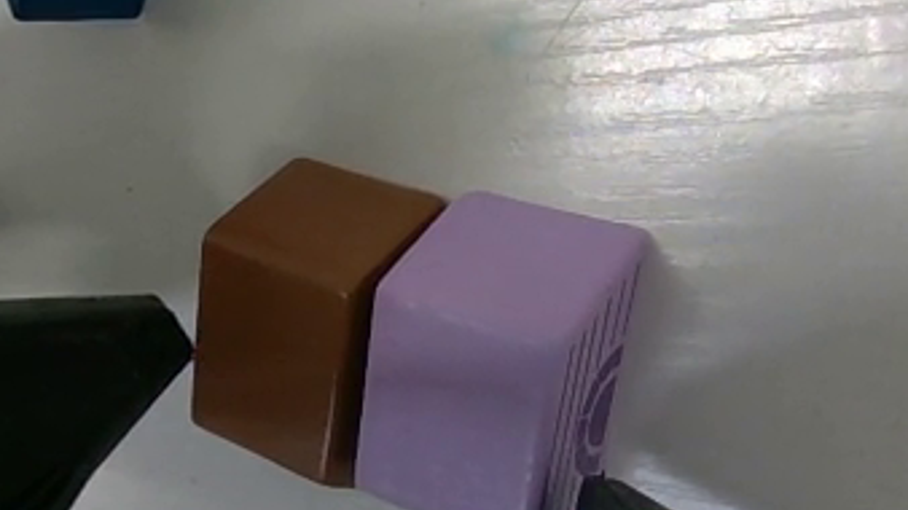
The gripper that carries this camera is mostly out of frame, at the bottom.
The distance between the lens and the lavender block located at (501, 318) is 13.8 cm.
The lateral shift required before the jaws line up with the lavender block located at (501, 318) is 3.0 cm right.
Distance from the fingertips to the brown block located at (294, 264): 3.5 cm.
